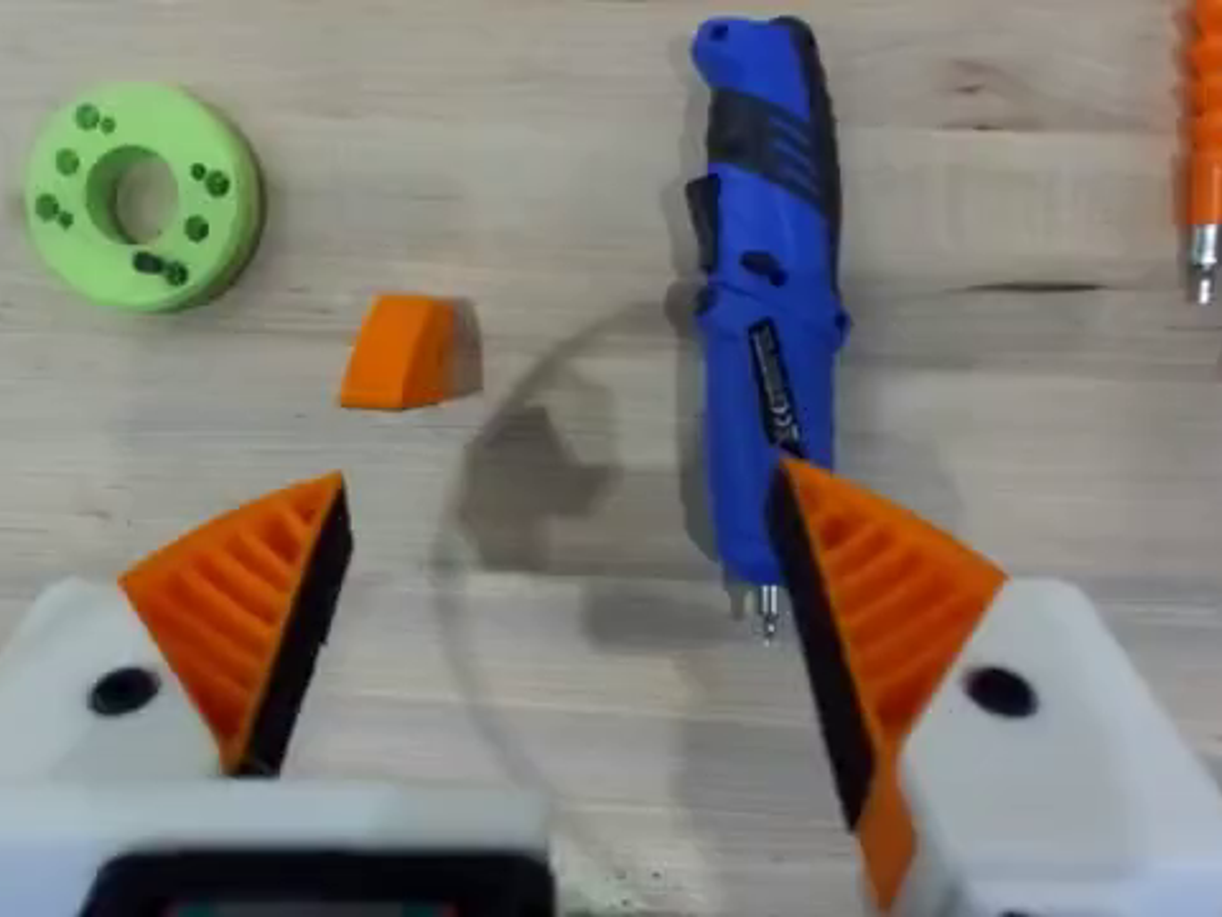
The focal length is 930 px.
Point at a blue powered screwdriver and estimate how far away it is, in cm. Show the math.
Position in the image: (765, 194)
Endpoints: (700, 331), (850, 321)
Size in the image = √((850 − 700)² + (331 − 321)²) = 150 px
Physical size ≈ 5.4 cm
Distance = focal length × physical size / size in the image = 930 × 5.4 / 150 = 33.5 cm
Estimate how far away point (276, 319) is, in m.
0.380
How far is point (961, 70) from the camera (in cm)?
35.3
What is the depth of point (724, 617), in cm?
37.5
